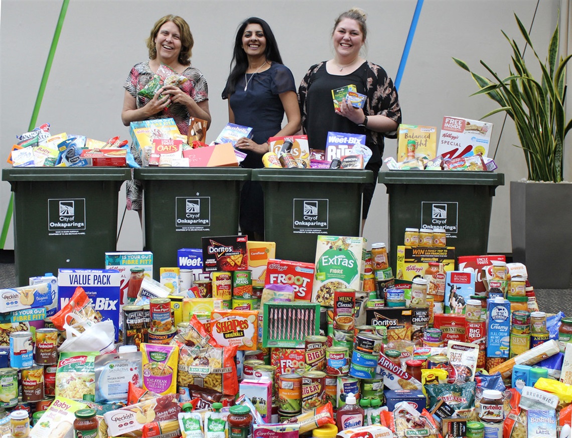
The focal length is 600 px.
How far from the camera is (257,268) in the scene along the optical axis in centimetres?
295

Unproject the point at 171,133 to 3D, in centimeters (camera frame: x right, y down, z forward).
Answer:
(-64, -48, 337)

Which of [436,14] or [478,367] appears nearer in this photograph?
[478,367]

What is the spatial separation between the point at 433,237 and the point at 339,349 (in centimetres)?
108

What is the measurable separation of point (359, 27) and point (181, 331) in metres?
2.22

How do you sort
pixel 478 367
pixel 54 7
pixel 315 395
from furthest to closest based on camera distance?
pixel 54 7 > pixel 478 367 > pixel 315 395

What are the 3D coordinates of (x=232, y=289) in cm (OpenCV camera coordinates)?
(-25, 32, 277)

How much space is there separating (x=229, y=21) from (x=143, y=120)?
112 inches

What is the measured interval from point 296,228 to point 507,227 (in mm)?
3929

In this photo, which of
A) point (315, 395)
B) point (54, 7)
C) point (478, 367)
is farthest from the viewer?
point (54, 7)

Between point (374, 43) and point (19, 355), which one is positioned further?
point (374, 43)

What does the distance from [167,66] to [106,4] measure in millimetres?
2854

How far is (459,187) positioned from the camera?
324 centimetres

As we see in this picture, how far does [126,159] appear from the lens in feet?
10.6

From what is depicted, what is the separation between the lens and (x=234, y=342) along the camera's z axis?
242 cm

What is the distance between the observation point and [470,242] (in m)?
3.25

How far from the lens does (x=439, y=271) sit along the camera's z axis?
301 cm

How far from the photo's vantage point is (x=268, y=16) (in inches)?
242

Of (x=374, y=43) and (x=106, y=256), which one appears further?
(x=374, y=43)

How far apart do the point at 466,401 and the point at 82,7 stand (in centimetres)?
550

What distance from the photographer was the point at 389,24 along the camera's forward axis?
20.2ft

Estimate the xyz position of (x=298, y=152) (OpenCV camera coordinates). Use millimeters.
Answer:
(68, -367, 3312)

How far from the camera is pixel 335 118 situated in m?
3.71
